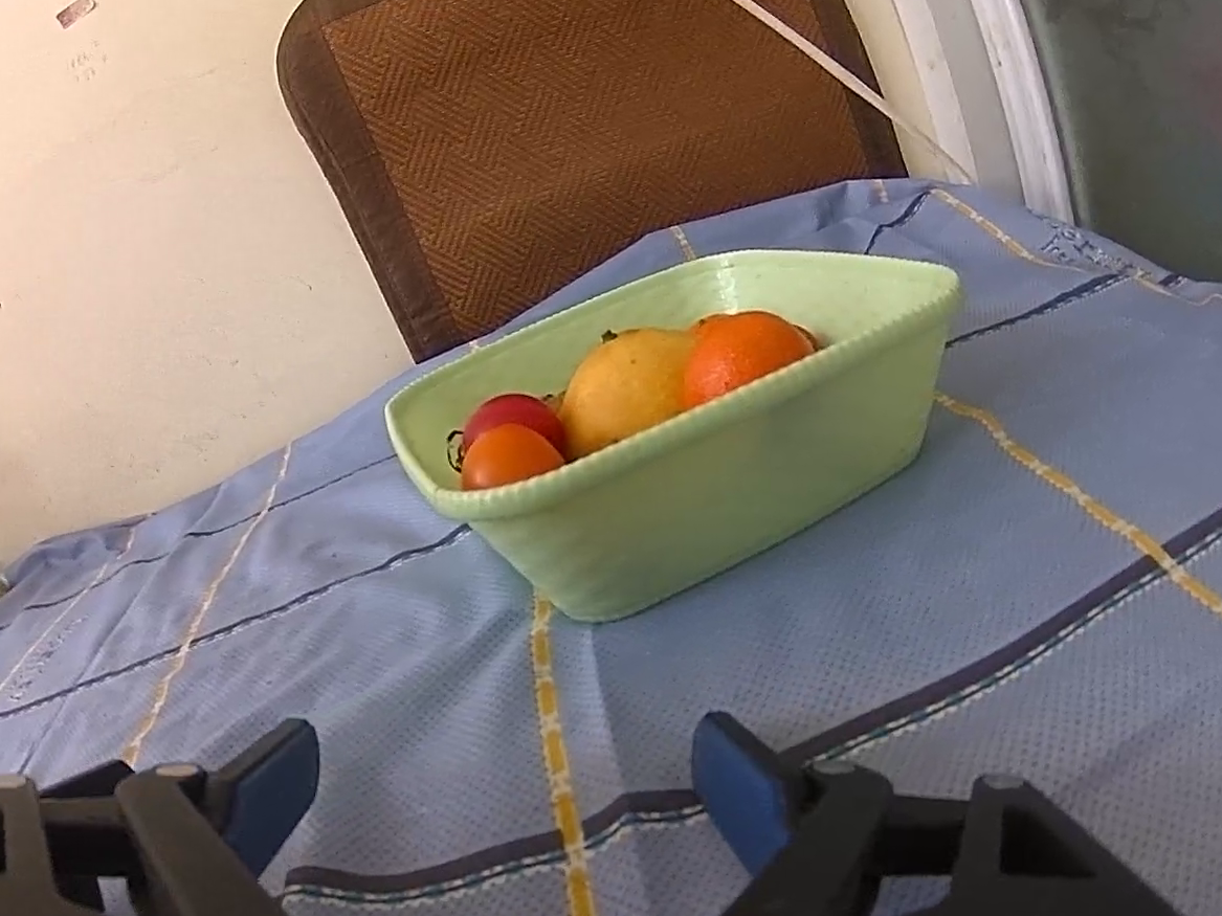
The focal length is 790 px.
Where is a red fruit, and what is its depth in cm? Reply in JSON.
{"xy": [528, 411], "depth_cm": 23.0}
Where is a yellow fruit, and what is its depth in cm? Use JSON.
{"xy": [626, 387], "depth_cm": 21.5}
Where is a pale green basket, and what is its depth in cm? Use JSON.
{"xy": [609, 534], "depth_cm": 19.0}
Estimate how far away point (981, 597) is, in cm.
15.9
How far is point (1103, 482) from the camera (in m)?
0.170
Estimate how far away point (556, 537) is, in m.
0.188
